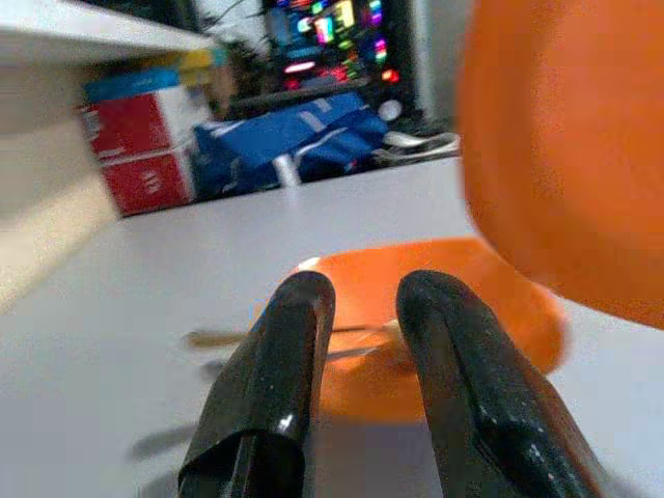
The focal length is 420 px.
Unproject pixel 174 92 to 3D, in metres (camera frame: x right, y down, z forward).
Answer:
(-0.327, -0.319, 0.866)

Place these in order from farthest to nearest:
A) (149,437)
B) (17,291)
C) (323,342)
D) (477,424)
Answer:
(17,291) > (149,437) > (323,342) > (477,424)

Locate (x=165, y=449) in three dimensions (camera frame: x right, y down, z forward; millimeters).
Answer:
(-115, 137, 286)

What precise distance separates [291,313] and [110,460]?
0.937 feet

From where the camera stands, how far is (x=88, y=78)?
2.737 ft

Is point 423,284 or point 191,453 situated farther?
point 423,284

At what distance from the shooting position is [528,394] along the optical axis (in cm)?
6.0

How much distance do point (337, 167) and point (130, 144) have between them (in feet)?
1.31

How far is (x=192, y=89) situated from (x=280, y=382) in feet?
3.45

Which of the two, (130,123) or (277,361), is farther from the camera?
(130,123)

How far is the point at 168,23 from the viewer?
0.91 metres

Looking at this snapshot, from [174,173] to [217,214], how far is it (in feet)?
0.55

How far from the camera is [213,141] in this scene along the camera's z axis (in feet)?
2.71

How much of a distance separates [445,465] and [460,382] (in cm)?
2.0

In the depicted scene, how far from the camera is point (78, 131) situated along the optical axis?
0.78 metres

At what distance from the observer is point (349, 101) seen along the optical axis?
2.881 feet

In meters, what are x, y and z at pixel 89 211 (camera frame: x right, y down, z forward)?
(-0.444, -0.068, 0.766)

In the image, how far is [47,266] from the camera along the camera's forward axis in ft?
2.06

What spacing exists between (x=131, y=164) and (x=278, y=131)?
29.6 centimetres

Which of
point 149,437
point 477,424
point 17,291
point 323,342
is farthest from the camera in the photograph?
point 17,291

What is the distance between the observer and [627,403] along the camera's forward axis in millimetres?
248

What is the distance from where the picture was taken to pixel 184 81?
921mm

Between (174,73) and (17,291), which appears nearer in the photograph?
(17,291)
